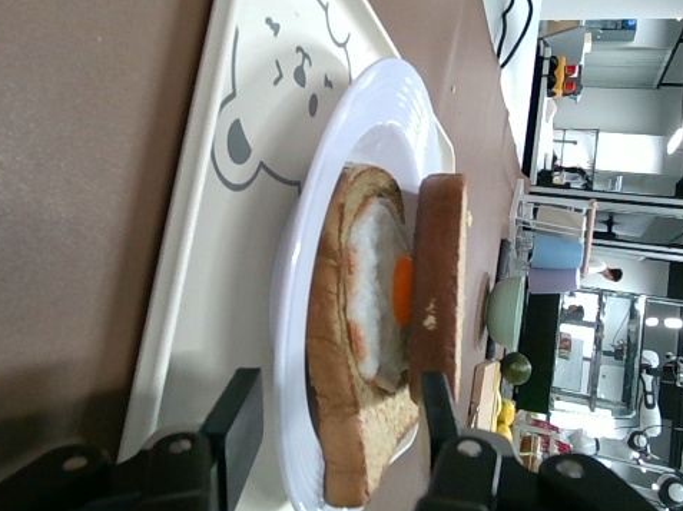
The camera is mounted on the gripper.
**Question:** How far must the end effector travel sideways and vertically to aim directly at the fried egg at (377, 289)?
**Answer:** 0.01 m to the right; 0.02 m up

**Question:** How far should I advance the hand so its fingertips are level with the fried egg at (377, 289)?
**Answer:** 0.08 m

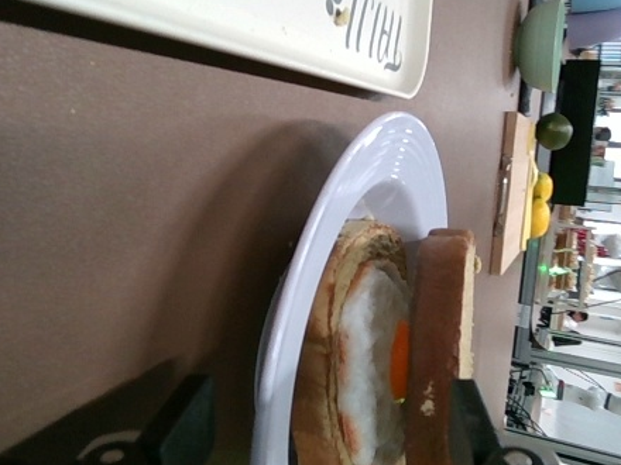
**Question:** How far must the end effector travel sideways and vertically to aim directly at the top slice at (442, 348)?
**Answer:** 0.04 m to the right; 0.01 m up

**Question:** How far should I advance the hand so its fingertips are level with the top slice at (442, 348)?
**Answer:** 0.03 m

